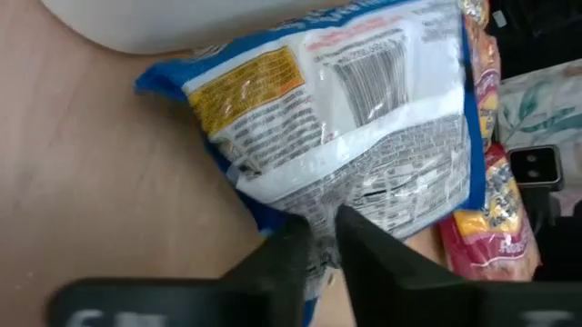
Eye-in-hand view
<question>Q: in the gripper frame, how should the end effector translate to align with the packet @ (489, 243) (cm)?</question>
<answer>right by 13.3 cm, down by 7.0 cm</answer>
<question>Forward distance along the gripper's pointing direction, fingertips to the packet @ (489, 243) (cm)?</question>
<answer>about 8.5 cm</answer>
